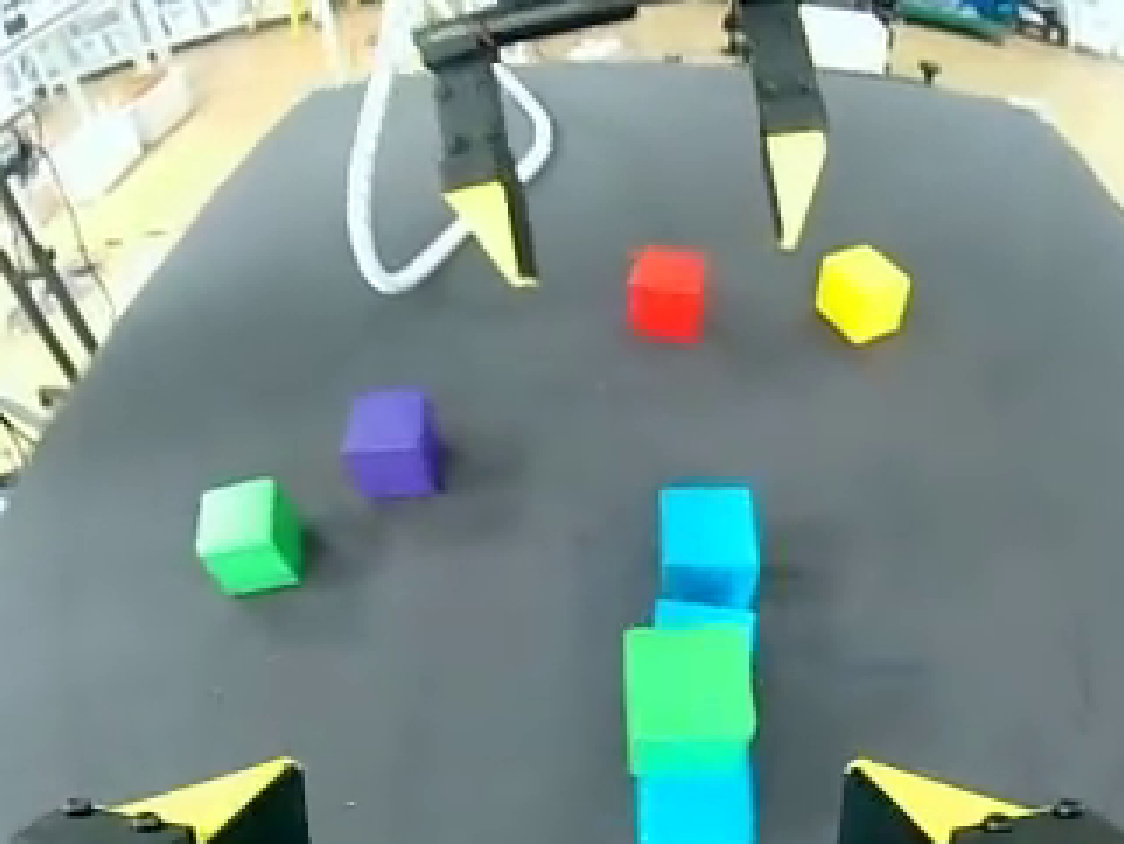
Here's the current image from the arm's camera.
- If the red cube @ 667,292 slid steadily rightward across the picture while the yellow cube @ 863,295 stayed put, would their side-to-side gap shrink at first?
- yes
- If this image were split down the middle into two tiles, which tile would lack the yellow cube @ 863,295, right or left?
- left
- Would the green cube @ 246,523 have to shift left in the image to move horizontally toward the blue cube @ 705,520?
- no
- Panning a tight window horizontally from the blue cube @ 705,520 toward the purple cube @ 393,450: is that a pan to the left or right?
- left
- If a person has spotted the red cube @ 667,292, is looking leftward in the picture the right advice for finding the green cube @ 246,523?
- yes
